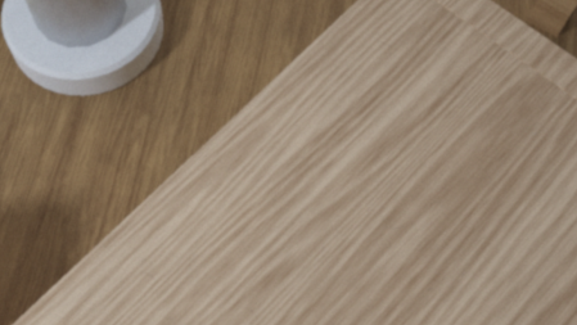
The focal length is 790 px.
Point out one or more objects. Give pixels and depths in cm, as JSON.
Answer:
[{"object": "block", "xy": [555, 5], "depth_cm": 73.2}]

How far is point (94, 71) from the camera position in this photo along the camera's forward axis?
681 millimetres

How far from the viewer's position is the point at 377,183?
0.314 m

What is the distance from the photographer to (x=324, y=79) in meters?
0.333

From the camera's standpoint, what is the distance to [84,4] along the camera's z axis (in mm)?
643

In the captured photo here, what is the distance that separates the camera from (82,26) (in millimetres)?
664

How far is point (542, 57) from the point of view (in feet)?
1.121
